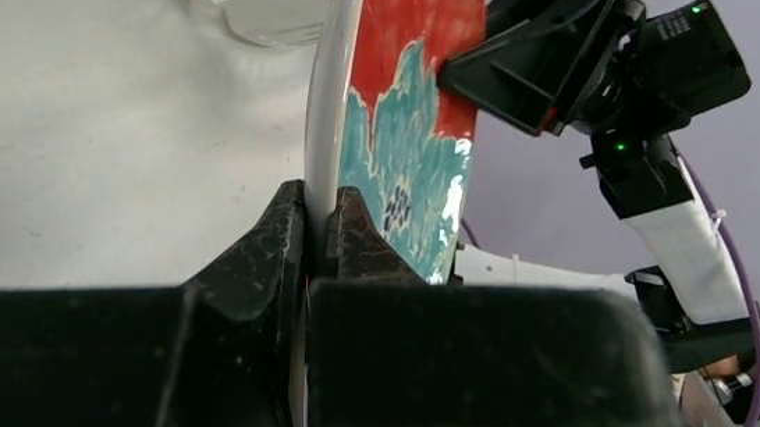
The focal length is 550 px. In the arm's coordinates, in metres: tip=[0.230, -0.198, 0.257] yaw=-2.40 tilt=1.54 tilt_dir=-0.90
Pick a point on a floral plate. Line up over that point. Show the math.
Floral plate: at (389, 135)
Spot straight below the gripper: left of the picture
Error right in the picture ~ 0.049 m
Error up in the picture ~ 0.050 m
Picture right, in the arm's axes = (cos(yaw), sin(yaw)) = (cos(-2.40), sin(-2.40)) = (-0.737, -0.675)
Picture up, in the arm's axes = (-sin(yaw), cos(yaw)) = (0.675, -0.737)
Move = error right * picture right + error up * picture up = 0.049 * (-0.737, -0.675) + 0.050 * (0.675, -0.737) = (-0.002, -0.070) m
Target = tip + move = (0.230, -0.198) + (-0.002, -0.070) = (0.228, -0.268) m
Length of the move = sqrt((-0.002)**2 + (-0.070)**2) = 0.070 m
Lined up before moving (within 0.02 m)? 0.070 >= 0.02, so no
